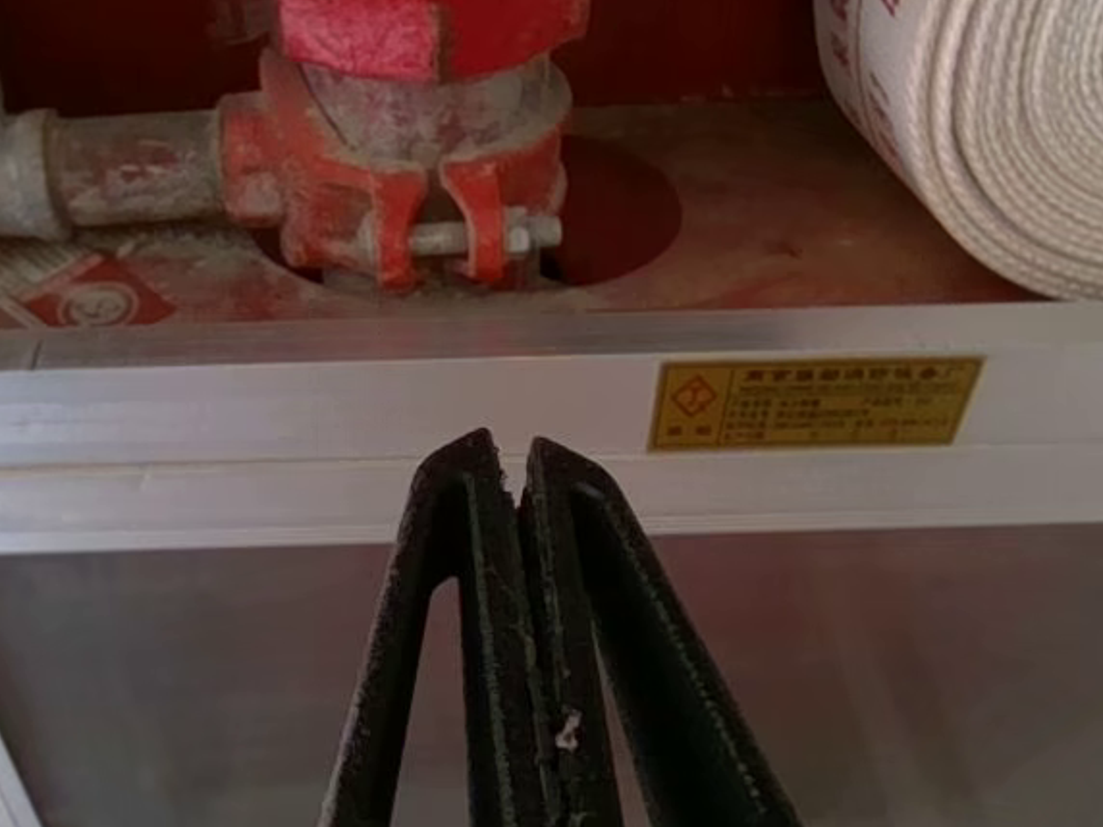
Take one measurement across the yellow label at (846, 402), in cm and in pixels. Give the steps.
Real size ≈ 9.1 cm
Endpoints: (655, 407), (971, 399)
Size in the image = √((971 − 655)² + (407 − 399)²) = 316 px
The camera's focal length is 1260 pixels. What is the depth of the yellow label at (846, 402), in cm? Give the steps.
Distance = focal length × real size / size in the image = 1260 × 9.1 / 316 = 36.3 cm
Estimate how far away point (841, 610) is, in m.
0.429
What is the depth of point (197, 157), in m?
0.390
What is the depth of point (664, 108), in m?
0.460
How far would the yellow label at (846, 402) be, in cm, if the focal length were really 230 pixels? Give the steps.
Distance = focal length × real size / size in the image = 230 × 9.1 / 316 = 6.6 cm
